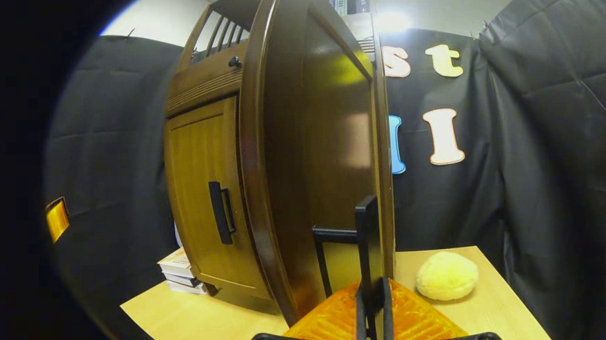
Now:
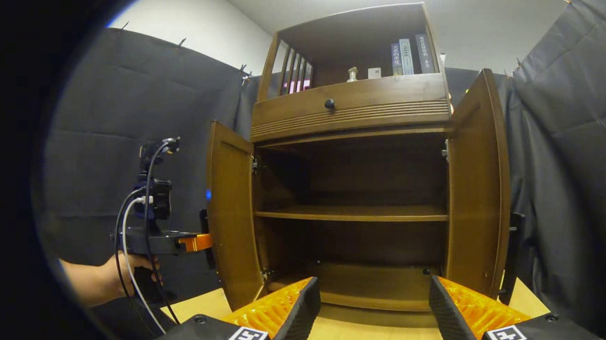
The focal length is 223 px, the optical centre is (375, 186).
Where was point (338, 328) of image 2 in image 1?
[275, 322]
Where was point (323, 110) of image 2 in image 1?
[228, 69]
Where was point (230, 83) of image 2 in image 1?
[174, 62]
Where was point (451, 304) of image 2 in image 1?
on the gripper
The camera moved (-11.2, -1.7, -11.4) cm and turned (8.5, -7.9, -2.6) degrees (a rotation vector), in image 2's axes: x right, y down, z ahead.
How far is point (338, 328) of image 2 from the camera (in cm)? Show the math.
Same point in image 1: (275, 322)
Lens distortion: too large to triangulate
Estimated depth ≈ 50.6 cm
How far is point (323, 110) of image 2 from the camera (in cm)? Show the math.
Same point in image 1: (228, 69)
Lens distortion: too large to triangulate
Estimated depth ≈ 52.4 cm
